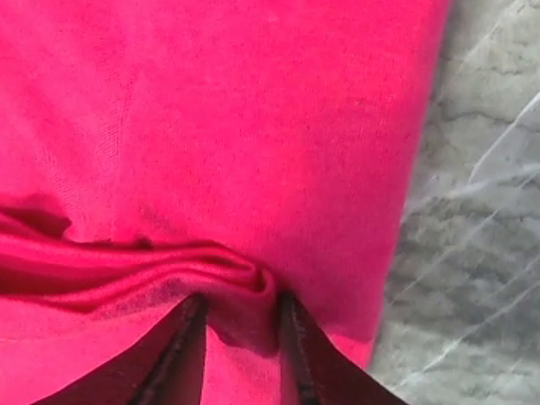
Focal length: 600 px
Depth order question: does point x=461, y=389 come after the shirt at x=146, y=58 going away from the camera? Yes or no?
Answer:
Yes.
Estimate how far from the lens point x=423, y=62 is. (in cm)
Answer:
Roughly 11.7 centimeters from the viewpoint.
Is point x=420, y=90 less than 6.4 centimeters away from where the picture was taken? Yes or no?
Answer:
No.
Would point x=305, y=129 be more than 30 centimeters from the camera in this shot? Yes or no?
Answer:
No.
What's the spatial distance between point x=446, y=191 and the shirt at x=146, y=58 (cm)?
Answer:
Somewhere around 7.1 centimeters.
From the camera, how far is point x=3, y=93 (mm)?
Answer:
Close to 144 millimeters.
